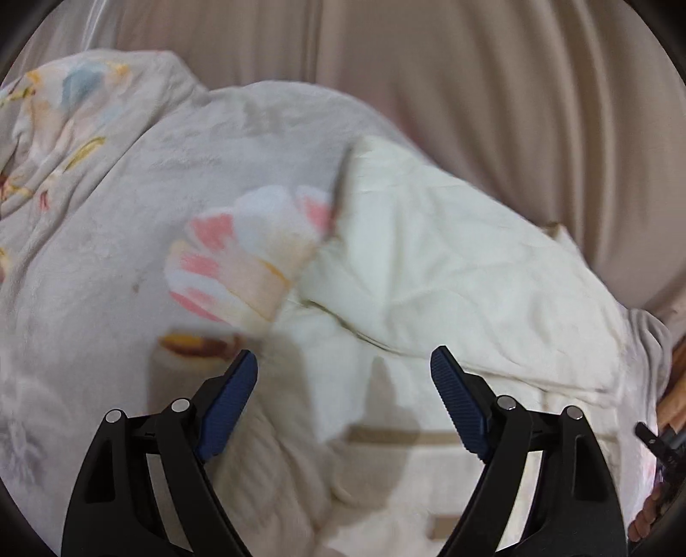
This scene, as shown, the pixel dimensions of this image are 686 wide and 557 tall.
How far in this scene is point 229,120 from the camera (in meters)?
0.255

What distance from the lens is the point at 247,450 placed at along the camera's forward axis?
0.110m

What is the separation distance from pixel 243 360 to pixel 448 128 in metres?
0.391

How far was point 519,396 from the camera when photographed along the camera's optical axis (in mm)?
152

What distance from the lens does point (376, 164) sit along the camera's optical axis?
22.9 cm

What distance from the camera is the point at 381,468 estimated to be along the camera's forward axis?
10.4 centimetres

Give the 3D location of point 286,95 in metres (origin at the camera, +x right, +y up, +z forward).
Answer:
(-0.073, 0.243, 0.281)

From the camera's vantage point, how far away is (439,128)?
324mm

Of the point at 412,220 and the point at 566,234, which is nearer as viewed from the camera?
the point at 412,220

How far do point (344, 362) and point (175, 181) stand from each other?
229 mm

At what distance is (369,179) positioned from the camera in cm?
21.5

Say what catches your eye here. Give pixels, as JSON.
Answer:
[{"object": "pale flowered blanket", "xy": [107, 214]}]

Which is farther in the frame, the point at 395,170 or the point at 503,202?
the point at 503,202

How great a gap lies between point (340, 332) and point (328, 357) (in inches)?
0.63

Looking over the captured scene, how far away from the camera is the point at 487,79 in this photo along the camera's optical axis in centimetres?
23.2

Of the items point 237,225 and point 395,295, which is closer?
point 395,295

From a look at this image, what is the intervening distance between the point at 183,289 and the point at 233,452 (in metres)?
0.116

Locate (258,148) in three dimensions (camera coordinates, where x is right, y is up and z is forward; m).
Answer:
(-0.090, 0.142, 0.250)
